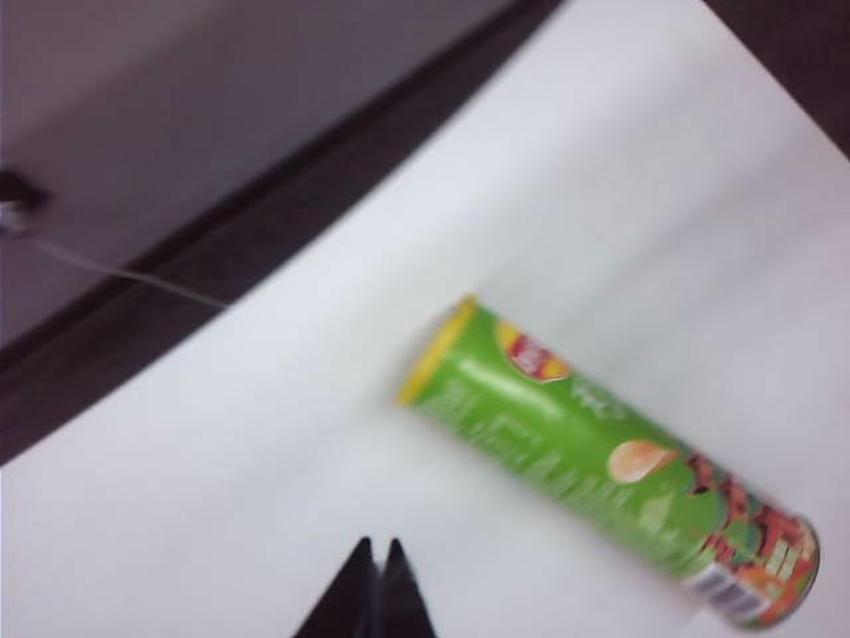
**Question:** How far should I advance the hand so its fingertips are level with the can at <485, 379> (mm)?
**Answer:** approx. 160mm

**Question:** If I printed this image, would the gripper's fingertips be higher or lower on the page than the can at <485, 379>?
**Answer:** lower

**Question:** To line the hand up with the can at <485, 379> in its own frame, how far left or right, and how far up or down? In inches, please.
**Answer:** 1.2in to the right / 3.0in down

